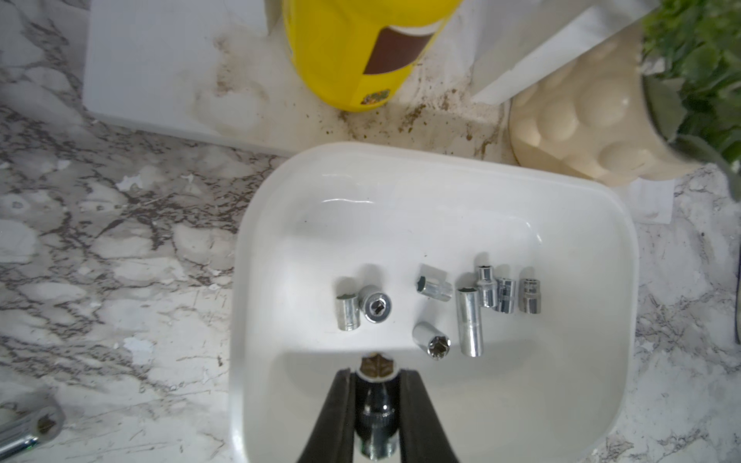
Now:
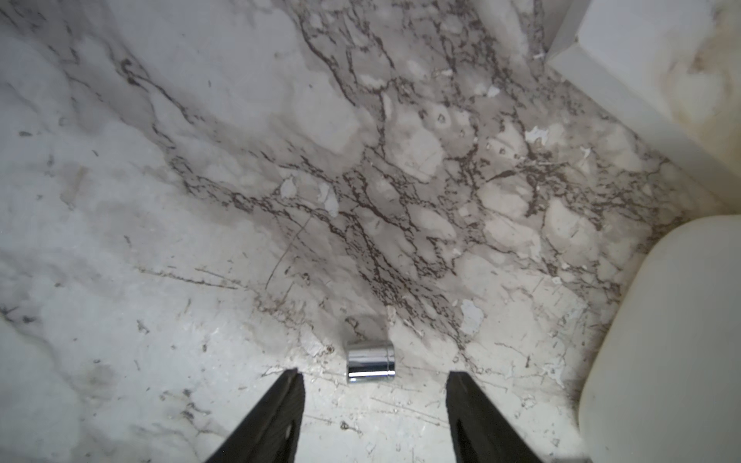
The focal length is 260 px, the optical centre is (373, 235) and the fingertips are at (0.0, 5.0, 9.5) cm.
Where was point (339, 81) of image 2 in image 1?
out of view
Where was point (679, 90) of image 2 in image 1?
[215, 111]
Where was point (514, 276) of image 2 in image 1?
[168, 300]
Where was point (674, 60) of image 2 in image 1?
[197, 91]
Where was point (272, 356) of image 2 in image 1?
out of view
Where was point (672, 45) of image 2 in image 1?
[189, 81]
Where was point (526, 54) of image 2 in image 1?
[82, 123]
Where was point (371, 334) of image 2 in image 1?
[35, 407]
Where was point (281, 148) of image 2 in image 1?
out of view
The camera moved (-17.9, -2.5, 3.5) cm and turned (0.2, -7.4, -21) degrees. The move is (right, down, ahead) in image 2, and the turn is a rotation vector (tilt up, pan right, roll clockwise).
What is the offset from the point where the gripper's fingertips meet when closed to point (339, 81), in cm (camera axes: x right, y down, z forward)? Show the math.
Match in image 1: out of view, so can't triangulate
Estimated depth ≈ 11.3 cm
Right of the camera ≈ -1.5 cm
Down from the camera ≈ -6.3 cm
Offset = (right, down, depth) − fingertips = (-1.5, -6.3, 11.3) − (0.0, 5.0, 9.5) = (-1.5, -11.3, 1.8) cm
Between the fingers? no
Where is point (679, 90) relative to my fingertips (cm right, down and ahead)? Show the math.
Match in image 1: (215, 111)
Lens distortion: small
Corrected for the turn = (215, 111) rotated by (-0.2, 7.4, 21) degrees = (308, 79)
Shift in x = 308 − 679 = -371 px
Pixels from centre = 308 − 373 = -65 px
Depth = (focal length × move right − pixels from centre × move ahead) ÷ shift = (260 × (-17.9) − (-65) × 3.5) ÷ (-371) = (-4654 − (-227.5)) ÷ (-371) = -4426.5 ÷ (-371) = 11.9 cm
Right of the camera ≈ 14.0 cm
Down from the camera ≈ -6.3 cm
Offset = (right, down, depth) − fingertips = (14.0, -6.3, 11.9) − (0.0, 5.0, 9.5) = (14.0, -11.3, 2.4) cm
Between the fingers? no
